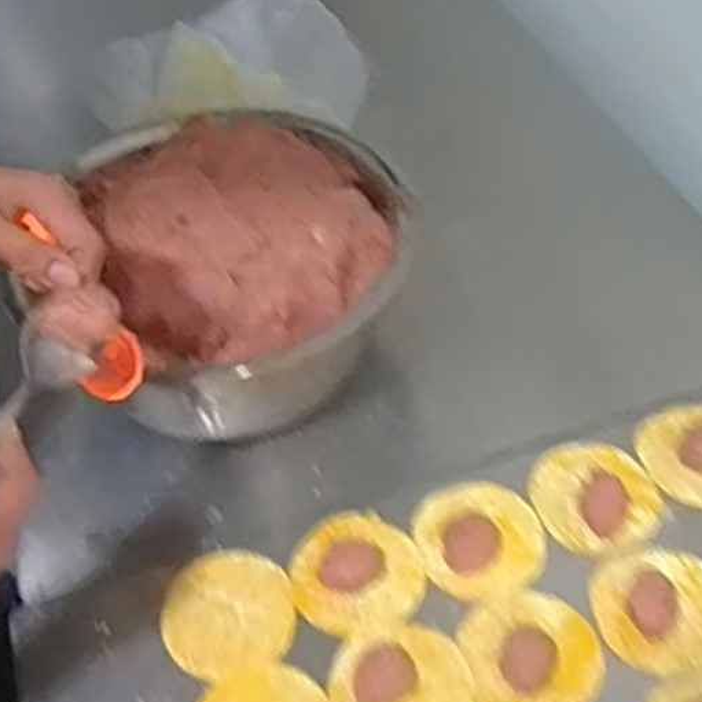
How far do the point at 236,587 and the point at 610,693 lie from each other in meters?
0.237

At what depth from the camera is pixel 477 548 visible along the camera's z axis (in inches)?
24.09

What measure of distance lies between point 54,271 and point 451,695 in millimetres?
329

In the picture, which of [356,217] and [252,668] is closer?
[252,668]

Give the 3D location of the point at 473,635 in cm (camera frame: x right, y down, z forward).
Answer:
(7.5, 17.4, 57.5)

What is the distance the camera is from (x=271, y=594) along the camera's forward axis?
1.988 feet

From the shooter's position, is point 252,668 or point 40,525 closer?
point 252,668

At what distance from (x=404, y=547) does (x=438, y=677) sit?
9.6 cm

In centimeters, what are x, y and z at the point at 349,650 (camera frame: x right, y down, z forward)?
(-0.1, 18.0, 56.6)

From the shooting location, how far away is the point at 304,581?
599 mm

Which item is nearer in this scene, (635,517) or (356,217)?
(635,517)

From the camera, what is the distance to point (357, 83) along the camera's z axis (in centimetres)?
96.2

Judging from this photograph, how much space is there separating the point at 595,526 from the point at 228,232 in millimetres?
325

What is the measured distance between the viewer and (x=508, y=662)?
56.0cm

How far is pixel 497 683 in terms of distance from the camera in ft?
1.812

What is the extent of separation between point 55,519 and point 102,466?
0.049 m

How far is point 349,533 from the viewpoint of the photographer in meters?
0.622

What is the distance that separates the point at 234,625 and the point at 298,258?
26.0 centimetres

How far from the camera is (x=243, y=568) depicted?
615mm

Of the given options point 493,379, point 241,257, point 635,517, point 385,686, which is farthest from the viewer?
point 493,379

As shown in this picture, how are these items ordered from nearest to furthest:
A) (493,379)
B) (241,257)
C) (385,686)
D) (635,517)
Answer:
(385,686)
(635,517)
(241,257)
(493,379)

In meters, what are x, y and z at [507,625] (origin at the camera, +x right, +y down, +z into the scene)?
(0.096, 0.168, 0.578)

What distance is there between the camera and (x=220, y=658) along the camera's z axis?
0.570 metres
